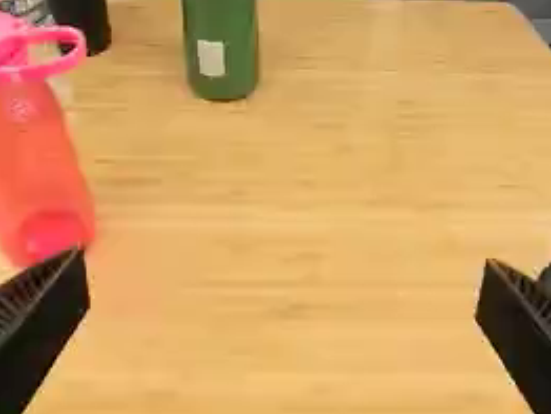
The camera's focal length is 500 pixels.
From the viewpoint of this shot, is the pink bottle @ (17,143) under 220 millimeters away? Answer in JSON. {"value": false}
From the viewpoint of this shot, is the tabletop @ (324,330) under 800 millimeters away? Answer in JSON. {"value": true}
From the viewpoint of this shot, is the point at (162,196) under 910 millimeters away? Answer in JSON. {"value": true}
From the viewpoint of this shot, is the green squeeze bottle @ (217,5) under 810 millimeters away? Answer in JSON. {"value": true}
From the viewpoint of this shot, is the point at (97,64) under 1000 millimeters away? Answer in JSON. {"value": true}
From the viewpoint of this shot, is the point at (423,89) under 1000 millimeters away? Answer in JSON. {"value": true}
